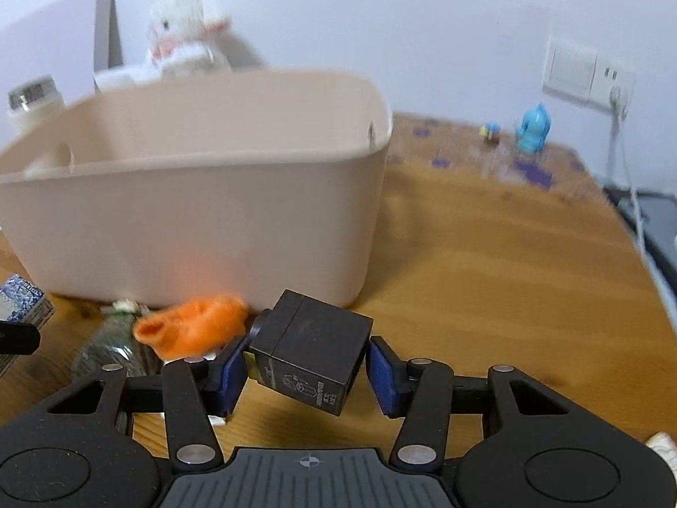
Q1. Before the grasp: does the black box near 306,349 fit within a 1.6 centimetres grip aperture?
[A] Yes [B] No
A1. [B] No

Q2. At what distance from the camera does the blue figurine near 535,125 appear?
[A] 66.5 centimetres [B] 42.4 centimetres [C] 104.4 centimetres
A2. [B] 42.4 centimetres

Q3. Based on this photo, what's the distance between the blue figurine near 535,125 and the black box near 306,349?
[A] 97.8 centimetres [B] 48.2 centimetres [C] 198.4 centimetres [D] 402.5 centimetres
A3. [B] 48.2 centimetres

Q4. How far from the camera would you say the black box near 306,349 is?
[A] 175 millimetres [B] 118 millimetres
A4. [B] 118 millimetres

